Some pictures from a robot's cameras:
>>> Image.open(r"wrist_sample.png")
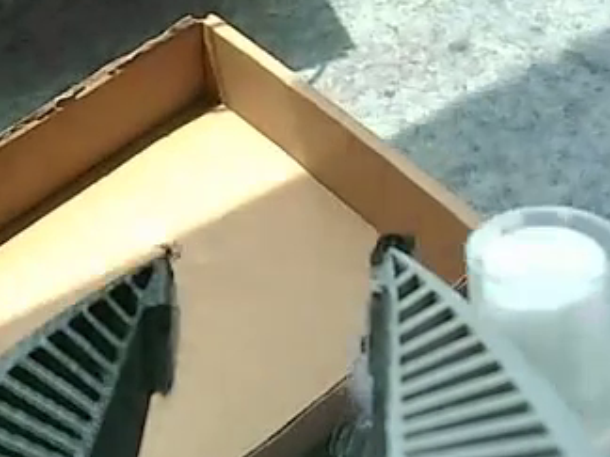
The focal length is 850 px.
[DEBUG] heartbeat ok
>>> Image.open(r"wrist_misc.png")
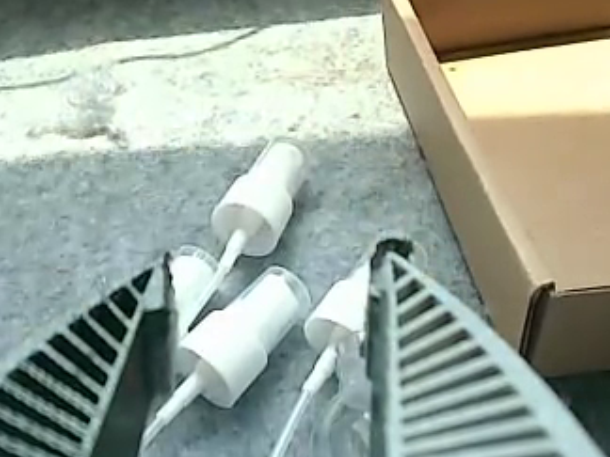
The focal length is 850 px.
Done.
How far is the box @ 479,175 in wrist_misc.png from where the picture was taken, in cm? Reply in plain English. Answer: 24.4 cm.
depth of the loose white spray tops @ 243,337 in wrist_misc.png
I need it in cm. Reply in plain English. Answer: Roughly 24.2 cm from the viewpoint.
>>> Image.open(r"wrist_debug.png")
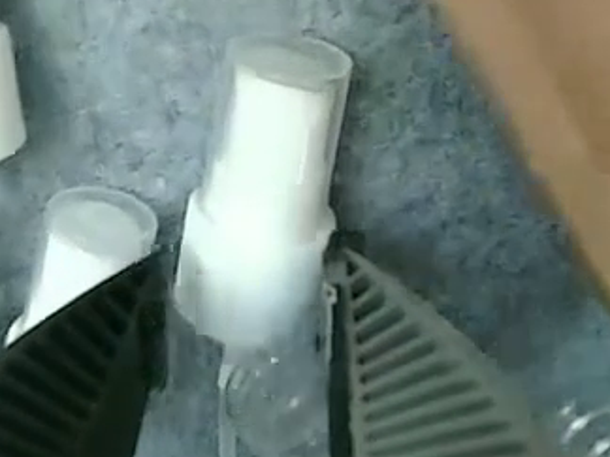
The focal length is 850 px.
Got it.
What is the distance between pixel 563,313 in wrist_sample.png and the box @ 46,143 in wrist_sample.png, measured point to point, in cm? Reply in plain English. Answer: Straight line: 25.9 cm.
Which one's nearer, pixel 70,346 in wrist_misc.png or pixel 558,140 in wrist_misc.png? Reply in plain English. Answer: Pixel 70,346 in wrist_misc.png is in front.
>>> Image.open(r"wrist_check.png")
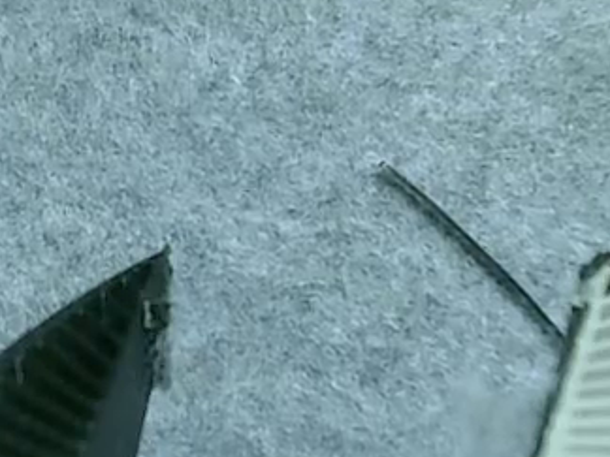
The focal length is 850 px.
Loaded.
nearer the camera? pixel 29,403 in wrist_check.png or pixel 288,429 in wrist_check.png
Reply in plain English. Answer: Pretty sure it's pixel 29,403 in wrist_check.png.
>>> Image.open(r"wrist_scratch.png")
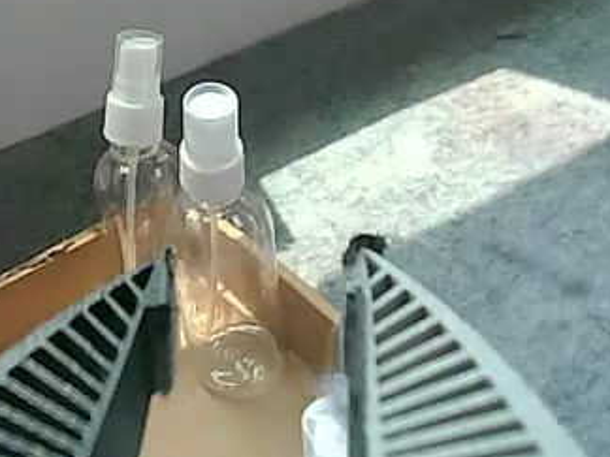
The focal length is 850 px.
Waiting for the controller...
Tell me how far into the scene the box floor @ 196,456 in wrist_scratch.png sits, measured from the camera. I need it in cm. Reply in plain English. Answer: Its depth is about 34.1 cm.
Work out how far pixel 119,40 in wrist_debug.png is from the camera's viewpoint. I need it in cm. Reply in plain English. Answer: Pixel 119,40 in wrist_debug.png sits about 12.1 cm away.
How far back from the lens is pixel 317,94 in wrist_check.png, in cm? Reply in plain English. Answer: Approximately 18.6 cm.
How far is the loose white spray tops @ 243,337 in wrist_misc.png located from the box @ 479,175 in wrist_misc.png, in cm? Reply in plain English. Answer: Around 7.9 cm, point to point.
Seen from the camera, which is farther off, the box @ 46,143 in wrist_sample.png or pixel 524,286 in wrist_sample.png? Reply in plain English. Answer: The box @ 46,143 in wrist_sample.png is deeper.
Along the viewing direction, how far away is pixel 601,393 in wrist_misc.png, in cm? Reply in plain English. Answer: The camera is 24.8 cm from pixel 601,393 in wrist_misc.png.
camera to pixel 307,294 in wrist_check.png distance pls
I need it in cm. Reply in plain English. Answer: 18.7 cm.
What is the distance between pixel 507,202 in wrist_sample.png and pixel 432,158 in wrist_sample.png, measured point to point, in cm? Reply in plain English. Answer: Close to 3.3 cm.
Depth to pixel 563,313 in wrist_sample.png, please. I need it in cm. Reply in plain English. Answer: The camera is 10.2 cm from pixel 563,313 in wrist_sample.png.
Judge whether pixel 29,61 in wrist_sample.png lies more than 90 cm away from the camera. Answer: no
